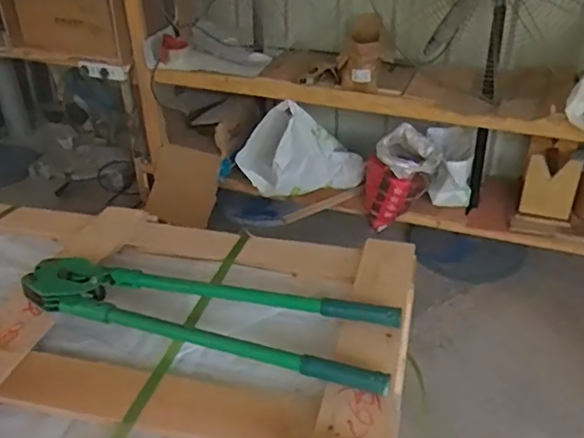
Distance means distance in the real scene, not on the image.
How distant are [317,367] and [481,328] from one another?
4.547 ft

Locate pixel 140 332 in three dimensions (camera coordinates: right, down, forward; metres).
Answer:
(-0.202, 0.152, 0.800)

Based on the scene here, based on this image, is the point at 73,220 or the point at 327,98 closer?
the point at 73,220

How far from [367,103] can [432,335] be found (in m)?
0.80

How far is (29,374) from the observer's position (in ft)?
2.47

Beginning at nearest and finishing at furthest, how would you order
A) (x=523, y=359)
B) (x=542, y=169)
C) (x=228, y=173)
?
1. (x=523, y=359)
2. (x=542, y=169)
3. (x=228, y=173)

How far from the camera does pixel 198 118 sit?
7.667ft

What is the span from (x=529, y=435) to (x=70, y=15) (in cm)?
198.8

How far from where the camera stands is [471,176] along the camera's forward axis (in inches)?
85.54

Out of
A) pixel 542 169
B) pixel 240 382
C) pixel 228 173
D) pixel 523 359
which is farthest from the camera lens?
pixel 228 173

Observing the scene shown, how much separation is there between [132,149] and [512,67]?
1.51 meters

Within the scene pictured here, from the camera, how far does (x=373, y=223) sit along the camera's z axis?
7.032ft

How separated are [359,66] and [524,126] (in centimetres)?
56.2

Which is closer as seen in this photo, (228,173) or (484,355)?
(484,355)

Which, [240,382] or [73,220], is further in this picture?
[73,220]

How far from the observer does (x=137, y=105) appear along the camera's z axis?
2.36 m

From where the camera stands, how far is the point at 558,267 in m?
2.18

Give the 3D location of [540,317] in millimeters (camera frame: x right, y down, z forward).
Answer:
(820, 326, 1978)

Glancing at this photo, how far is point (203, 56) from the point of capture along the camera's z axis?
218.2 cm

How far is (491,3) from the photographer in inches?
71.40

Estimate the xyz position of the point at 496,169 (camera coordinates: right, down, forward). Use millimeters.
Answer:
(815, -198, 2389)

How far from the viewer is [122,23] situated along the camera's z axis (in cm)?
203.5

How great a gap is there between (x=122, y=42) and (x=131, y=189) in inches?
30.03
